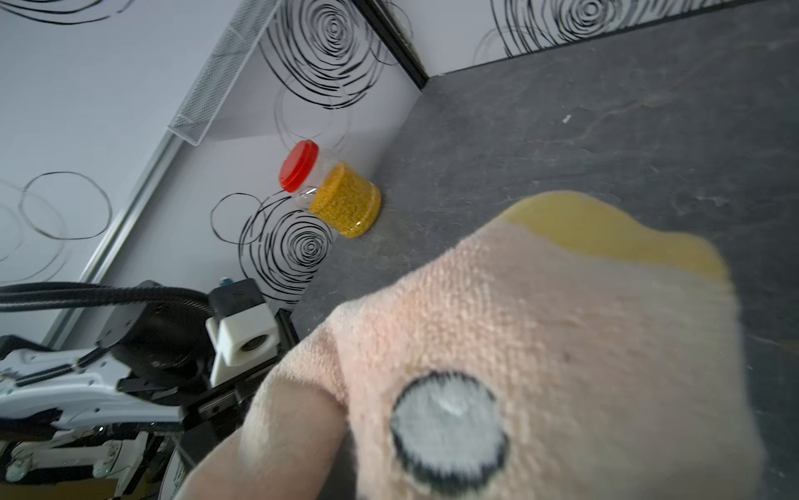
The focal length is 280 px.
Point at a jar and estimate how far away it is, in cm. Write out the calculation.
Position in the image: (328, 190)
Edges: (314, 214), (346, 164)
Size in the image = √((346 - 314)² + (214 - 164)²) = 59 px
Real size ≈ 11.9 cm
Distance = focal length · real size / size in the image = 280 · 11.9 / 59 = 56.5 cm
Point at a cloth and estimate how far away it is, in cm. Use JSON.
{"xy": [484, 363], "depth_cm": 5.5}
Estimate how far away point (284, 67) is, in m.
0.633
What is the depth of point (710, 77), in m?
0.300
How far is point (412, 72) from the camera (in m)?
0.771
